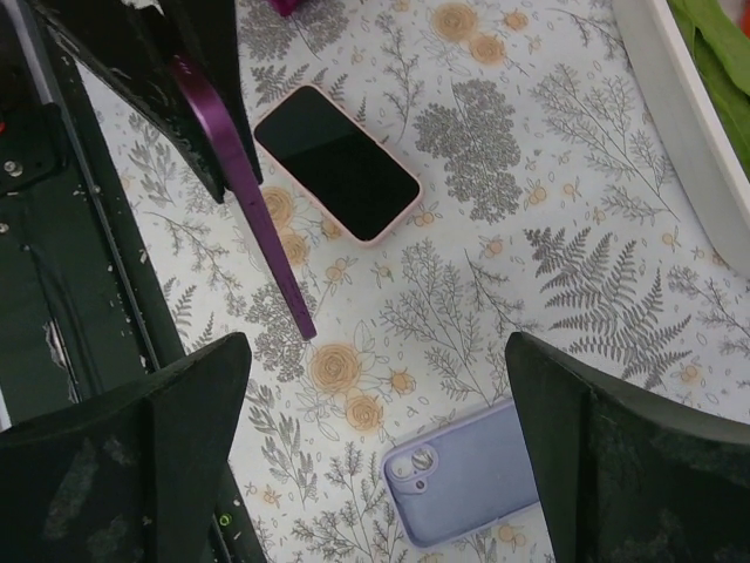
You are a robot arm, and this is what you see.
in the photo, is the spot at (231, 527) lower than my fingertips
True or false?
true
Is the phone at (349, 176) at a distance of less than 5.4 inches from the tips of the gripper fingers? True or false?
false
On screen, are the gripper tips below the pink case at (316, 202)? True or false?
true
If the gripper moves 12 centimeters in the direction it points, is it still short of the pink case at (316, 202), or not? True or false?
true
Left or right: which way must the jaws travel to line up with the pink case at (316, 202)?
left
